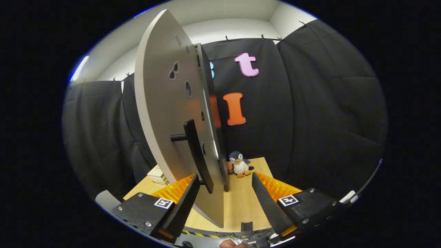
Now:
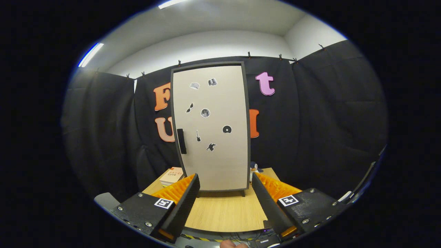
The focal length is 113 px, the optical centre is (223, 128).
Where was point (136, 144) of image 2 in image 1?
[128, 145]
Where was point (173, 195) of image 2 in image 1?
on the gripper
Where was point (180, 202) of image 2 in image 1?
on the gripper
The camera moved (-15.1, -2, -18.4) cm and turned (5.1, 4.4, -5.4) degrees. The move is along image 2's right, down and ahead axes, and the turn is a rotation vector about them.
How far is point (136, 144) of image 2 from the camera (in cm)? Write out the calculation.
Same point in image 1: (128, 145)
Lens distortion: too large to triangulate
Estimated depth ≈ 99.8 cm
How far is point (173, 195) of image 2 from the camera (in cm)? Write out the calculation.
Same point in image 1: it moves with the camera, so can't triangulate
Estimated depth ≈ 8.6 cm
